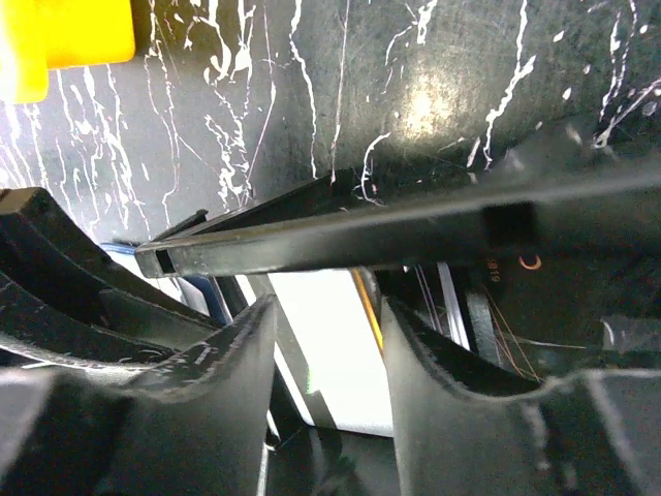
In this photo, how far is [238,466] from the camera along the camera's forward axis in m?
0.077

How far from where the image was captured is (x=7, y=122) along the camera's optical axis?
12.62 inches

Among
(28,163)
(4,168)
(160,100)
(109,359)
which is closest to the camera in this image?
(109,359)

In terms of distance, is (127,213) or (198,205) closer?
(198,205)

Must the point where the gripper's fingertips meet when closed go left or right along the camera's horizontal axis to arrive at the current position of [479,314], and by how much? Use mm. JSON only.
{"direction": "right", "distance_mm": 54}

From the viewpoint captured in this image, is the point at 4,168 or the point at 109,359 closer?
the point at 109,359

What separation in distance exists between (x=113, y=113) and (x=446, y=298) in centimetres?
21.5

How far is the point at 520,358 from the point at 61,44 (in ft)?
0.719

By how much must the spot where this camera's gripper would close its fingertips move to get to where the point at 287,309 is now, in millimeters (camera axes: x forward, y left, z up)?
(10, 17, -3)

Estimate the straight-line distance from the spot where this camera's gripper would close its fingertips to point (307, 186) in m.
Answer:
0.049

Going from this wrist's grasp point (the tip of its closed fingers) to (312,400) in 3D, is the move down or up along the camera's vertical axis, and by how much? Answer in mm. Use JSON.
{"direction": "down", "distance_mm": 48}

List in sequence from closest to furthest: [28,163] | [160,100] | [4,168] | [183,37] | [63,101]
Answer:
[183,37] → [160,100] → [63,101] → [28,163] → [4,168]

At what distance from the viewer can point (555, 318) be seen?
13.2 cm

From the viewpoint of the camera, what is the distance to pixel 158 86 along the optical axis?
0.203 metres

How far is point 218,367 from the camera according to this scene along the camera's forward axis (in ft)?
0.269

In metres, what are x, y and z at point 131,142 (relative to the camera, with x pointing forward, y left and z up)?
(0.235, 0.119, 0.065)

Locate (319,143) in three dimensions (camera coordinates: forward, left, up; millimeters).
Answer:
(162, 6, 44)

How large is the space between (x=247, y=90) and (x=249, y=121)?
13mm

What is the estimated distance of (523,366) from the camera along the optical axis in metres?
0.144

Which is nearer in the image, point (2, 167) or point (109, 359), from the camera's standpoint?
point (109, 359)

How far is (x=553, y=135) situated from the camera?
0.372 feet

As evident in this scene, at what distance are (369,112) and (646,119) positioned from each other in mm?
81

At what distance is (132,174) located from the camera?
248 millimetres

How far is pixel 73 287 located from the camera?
165 millimetres

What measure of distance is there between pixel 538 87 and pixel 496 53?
0.016 meters

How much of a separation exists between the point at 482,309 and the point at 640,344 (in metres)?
0.047

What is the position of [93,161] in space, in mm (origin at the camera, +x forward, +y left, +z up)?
(269, 162, 61)
